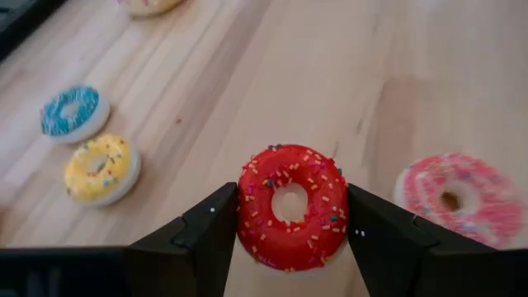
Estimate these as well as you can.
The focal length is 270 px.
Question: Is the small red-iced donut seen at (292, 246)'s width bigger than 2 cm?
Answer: Yes

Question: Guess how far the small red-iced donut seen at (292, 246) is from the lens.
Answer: Around 83 mm

